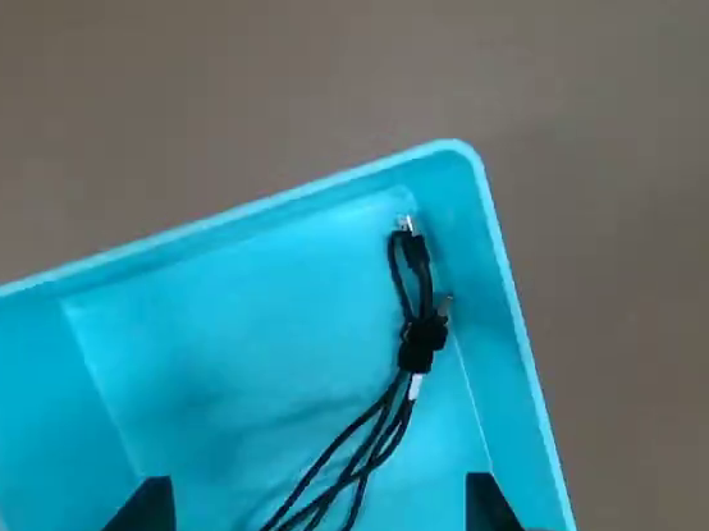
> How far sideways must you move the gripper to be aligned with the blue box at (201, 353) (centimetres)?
Maybe 8.7 cm left.
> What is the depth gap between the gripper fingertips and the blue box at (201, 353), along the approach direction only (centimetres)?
15.9 cm.
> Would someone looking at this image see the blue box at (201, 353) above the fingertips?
Yes.
